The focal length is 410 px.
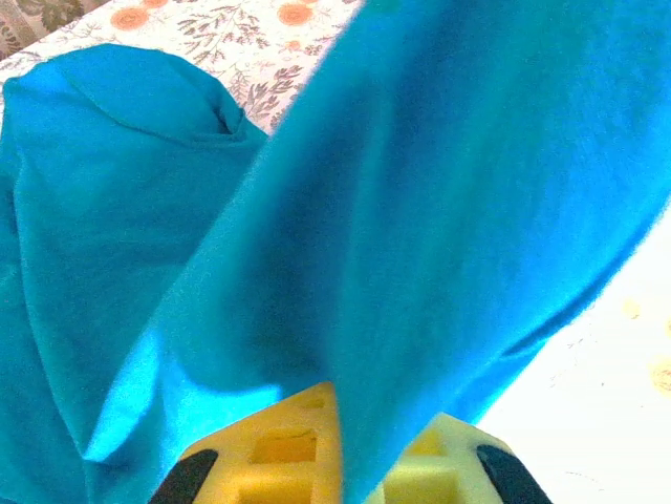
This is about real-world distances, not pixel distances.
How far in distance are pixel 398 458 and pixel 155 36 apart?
501 millimetres

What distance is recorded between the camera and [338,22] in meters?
0.459

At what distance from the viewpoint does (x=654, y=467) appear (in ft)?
0.887

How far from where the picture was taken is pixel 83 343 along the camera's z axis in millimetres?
246

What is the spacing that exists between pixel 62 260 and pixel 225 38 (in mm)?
293

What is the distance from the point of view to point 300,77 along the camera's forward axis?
0.417m

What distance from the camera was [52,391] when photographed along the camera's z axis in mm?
226

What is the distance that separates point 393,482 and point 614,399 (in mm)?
306

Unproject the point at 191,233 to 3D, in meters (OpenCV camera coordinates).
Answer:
(-0.112, -0.014, 0.308)

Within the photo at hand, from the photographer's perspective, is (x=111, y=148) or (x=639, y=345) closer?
(x=639, y=345)

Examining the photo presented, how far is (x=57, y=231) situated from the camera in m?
0.295

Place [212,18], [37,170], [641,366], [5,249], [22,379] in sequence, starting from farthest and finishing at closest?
[212,18], [37,170], [641,366], [5,249], [22,379]

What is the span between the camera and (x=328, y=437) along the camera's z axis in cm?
6.7

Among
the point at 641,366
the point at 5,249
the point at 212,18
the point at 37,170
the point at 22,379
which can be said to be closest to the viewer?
the point at 22,379

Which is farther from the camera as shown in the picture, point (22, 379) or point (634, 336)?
point (634, 336)

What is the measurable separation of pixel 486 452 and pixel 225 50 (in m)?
0.463

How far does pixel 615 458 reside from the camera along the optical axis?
27.2 centimetres

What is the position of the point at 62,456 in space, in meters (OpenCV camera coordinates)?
(-0.152, 0.112, 0.222)

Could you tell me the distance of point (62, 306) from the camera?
258 mm

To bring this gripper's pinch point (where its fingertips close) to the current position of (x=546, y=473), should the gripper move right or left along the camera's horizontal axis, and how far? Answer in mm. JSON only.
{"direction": "right", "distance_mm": 135}

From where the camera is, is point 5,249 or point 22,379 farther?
point 5,249

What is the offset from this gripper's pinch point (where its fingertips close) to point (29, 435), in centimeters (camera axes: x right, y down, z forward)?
(-17.3, 6.7, 13.1)

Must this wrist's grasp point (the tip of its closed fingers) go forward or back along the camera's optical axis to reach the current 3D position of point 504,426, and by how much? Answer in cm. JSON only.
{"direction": "forward", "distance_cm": 18.3}

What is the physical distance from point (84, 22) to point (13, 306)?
0.345 metres

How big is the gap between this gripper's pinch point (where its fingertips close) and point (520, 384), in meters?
0.241

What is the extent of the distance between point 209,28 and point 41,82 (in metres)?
0.182

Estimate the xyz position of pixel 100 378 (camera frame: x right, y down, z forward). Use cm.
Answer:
(-14.0, 7.3, 23.6)
